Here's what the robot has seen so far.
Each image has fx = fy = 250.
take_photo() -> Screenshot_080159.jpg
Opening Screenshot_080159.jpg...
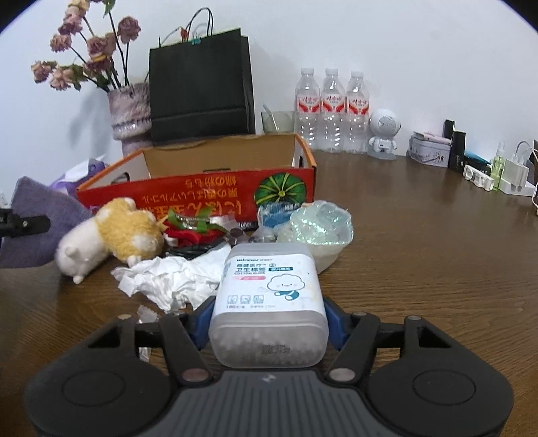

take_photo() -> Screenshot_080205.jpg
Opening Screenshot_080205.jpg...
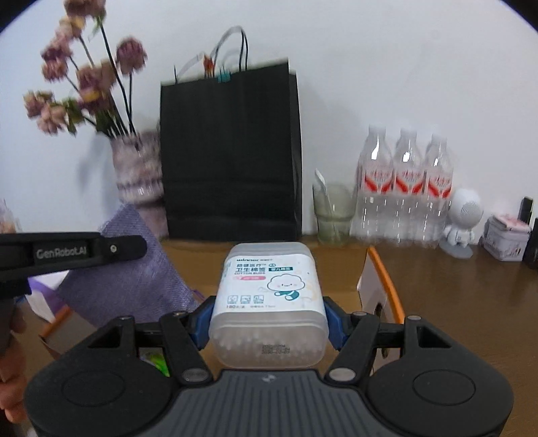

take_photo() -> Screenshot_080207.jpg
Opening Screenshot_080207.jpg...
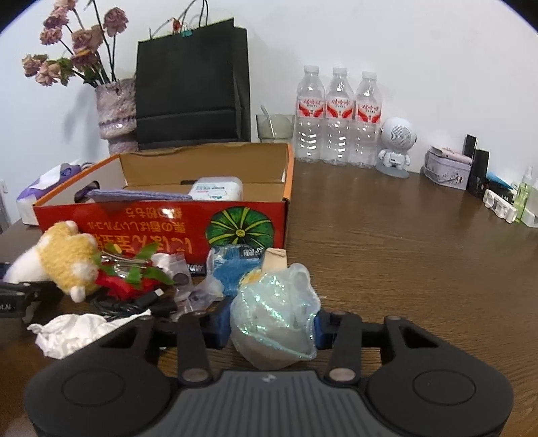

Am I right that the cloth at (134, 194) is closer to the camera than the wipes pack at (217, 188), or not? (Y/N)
Y

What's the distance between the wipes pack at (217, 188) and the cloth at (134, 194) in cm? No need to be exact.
11 cm

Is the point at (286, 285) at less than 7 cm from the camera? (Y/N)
N

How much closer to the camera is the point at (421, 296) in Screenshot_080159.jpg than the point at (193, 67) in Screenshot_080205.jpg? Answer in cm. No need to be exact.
21 cm

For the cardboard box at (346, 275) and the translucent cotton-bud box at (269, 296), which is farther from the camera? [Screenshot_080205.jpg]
the cardboard box

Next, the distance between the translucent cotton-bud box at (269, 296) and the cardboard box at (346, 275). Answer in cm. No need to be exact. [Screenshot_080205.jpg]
24 cm

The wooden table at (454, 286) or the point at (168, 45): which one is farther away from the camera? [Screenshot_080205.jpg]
the point at (168, 45)

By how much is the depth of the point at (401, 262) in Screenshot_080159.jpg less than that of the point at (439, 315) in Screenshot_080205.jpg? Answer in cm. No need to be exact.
4 cm

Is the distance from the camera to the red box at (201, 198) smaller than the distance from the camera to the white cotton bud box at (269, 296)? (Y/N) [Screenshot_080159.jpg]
N

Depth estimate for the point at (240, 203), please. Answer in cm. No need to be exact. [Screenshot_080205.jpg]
42 cm

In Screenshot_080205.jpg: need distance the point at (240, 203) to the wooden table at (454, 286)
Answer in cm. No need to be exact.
39 cm

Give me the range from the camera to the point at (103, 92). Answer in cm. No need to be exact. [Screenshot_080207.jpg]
43 cm

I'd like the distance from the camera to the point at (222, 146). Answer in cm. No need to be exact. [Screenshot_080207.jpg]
39 cm

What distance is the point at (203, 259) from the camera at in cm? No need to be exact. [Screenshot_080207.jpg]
23 cm

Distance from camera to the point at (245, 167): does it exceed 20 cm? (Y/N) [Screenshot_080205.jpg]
Y

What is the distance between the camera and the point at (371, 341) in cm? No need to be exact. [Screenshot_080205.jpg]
7 cm

